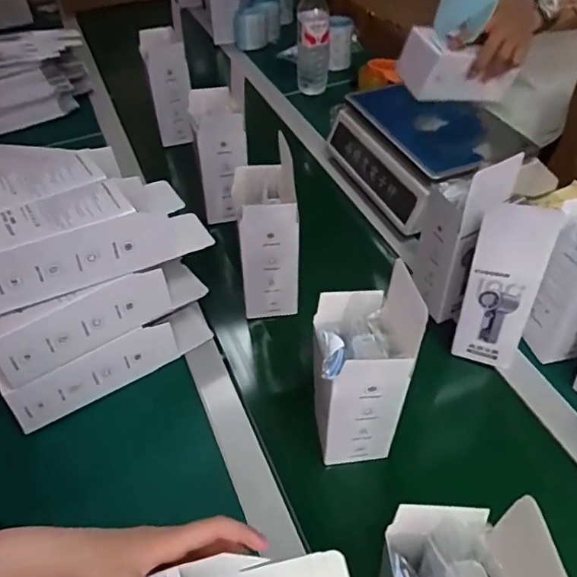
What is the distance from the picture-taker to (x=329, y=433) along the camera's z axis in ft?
1.784

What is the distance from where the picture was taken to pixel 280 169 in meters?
0.629

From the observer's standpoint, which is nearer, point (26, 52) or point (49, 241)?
point (49, 241)

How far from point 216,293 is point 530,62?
649 mm

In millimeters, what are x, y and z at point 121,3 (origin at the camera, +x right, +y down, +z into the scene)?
(-504, -860, 1609)

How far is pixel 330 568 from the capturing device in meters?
0.380

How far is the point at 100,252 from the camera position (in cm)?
56.5

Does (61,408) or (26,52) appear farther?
(26,52)

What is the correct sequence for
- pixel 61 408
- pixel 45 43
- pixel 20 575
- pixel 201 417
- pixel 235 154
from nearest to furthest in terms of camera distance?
pixel 20 575 → pixel 61 408 → pixel 201 417 → pixel 235 154 → pixel 45 43

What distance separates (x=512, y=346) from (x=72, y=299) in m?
0.506

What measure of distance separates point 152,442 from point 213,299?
1.115 feet

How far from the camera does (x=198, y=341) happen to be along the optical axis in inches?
27.23

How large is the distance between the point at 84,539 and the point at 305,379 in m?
0.502

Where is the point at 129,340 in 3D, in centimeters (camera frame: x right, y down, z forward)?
(-18.7, 6.1, 63.2)

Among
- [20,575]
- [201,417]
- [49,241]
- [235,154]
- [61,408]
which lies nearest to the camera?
[20,575]

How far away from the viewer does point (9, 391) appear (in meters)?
0.565

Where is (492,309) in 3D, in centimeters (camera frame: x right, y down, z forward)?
(22.8, 2.4, 59.8)

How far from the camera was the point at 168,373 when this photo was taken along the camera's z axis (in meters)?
0.669

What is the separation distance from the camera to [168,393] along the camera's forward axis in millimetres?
668

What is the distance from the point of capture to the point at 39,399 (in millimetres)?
588

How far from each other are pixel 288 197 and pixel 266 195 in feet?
0.122

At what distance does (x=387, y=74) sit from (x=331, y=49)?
0.451 feet

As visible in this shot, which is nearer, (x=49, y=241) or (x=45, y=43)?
(x=49, y=241)
